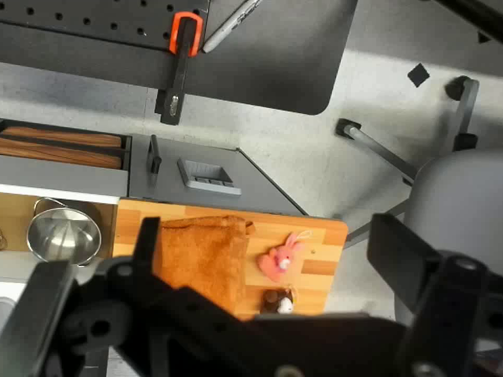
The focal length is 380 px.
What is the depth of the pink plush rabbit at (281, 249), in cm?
66.9
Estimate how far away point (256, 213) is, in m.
0.64
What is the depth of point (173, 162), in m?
0.88
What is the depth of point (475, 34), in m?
1.16
